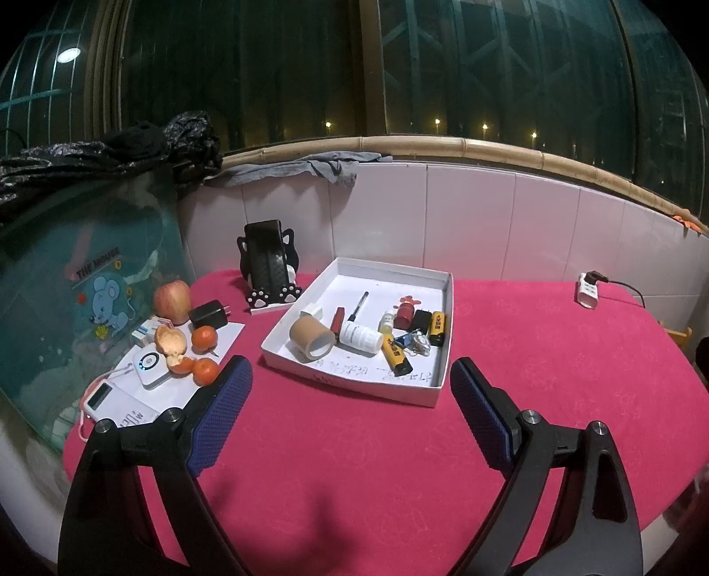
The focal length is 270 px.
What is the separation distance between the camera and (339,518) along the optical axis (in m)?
0.199

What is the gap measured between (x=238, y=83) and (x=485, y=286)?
0.818 metres

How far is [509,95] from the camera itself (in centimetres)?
52.7

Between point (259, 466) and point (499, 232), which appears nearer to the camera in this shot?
point (259, 466)

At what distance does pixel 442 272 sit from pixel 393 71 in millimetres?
551

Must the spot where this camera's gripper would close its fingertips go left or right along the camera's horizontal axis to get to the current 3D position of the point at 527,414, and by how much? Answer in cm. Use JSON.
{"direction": "right", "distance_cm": 5.8}

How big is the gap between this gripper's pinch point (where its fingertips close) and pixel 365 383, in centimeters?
20.1

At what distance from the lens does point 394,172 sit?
1.637ft

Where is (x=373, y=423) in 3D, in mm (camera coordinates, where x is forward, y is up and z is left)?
(302, -162, -28)

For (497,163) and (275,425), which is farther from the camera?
(497,163)

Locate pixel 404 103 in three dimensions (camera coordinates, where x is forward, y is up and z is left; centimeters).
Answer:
(59.0, 49.0, -14.3)

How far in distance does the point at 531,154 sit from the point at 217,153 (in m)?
0.720

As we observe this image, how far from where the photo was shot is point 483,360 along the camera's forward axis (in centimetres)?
37.6

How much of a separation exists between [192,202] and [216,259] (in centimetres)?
16.0

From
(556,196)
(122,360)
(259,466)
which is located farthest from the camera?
(556,196)

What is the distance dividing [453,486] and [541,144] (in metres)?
0.860

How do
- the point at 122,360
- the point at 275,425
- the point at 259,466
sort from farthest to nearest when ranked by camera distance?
the point at 122,360 → the point at 275,425 → the point at 259,466

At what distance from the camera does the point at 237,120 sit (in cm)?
59.5

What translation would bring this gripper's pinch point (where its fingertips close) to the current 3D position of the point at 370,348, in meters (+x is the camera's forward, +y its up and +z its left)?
(0.261, -0.050, -0.029)

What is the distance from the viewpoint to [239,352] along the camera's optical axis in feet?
1.340

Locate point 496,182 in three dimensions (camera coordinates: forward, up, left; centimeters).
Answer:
(47.6, 22.1, -30.1)

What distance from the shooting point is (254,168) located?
51.8 cm

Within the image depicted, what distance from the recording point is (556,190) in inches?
17.94

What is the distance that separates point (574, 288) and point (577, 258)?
78 millimetres

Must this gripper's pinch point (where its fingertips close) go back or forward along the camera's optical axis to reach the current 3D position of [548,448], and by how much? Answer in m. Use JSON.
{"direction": "back", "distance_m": 0.078}

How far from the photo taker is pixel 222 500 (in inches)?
8.00

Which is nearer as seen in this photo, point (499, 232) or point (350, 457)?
point (350, 457)
